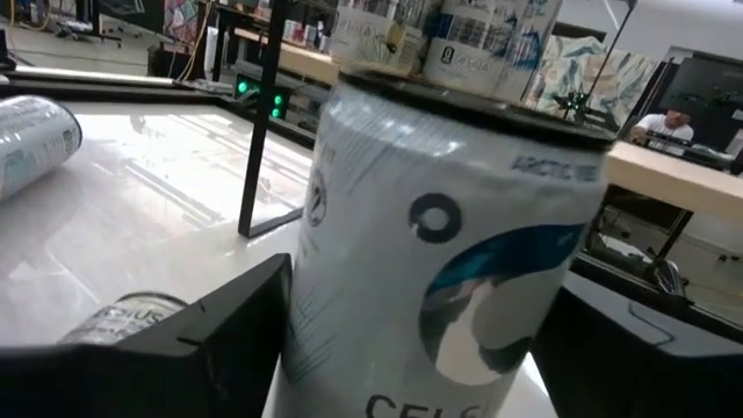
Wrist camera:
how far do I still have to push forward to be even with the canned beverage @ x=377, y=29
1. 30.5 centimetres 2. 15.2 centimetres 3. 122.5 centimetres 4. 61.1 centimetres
2.
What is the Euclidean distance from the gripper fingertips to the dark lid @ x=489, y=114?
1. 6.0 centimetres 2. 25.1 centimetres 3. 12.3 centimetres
1.
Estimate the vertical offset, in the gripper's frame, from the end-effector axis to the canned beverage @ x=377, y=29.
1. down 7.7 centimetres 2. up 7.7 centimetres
2.
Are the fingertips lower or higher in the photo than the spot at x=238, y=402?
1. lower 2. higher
2.
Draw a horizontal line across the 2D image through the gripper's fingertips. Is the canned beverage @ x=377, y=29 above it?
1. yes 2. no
1.
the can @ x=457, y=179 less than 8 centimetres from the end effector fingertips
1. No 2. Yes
2.
